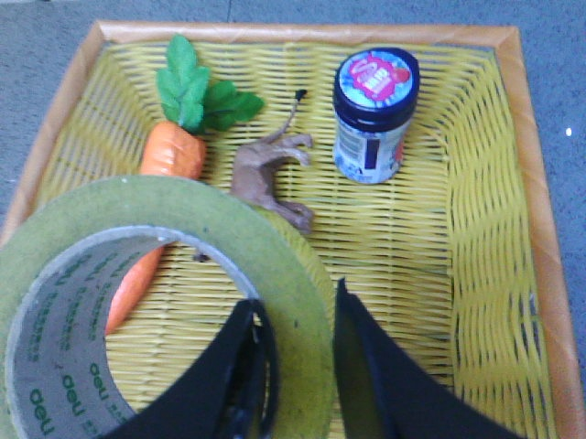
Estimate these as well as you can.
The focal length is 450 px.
The image puts the point at [270, 269] at a depth of 10.7 cm.
The image puts the point at [424, 341] at a depth of 27.2 cm.
The image puts the point at [69, 334] at a depth of 13.3 cm.
The image puts the point at [235, 132] at a depth of 33.6 cm.
The image puts the point at [399, 350] at a depth of 8.6 cm.
The image puts the point at [29, 285] at a depth of 11.0 cm.
Measured from the camera, the point at [320, 296] is 10.7 cm away.
